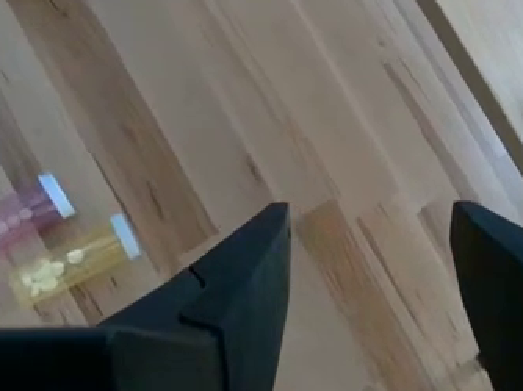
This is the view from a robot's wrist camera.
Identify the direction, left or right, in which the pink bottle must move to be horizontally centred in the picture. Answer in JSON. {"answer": "right"}
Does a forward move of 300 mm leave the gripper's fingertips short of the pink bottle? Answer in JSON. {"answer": false}
